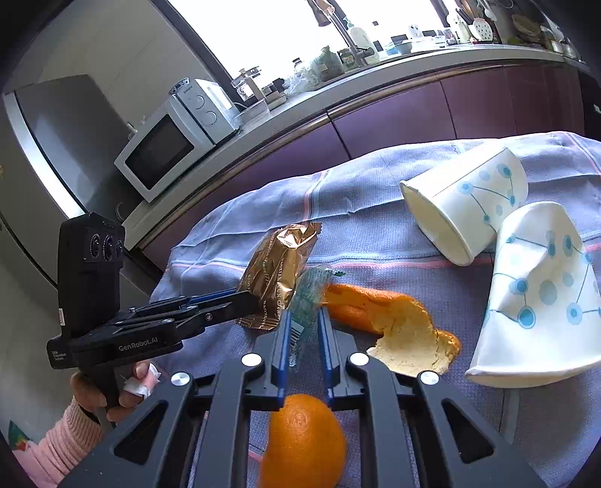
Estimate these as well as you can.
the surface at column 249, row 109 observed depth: 65.8 cm
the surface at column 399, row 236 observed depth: 16.3 cm
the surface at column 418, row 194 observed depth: 11.2 cm
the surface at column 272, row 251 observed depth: 16.7 cm
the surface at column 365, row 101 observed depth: 44.1 cm
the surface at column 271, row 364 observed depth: 7.9 cm
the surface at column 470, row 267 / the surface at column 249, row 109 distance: 80.4 cm
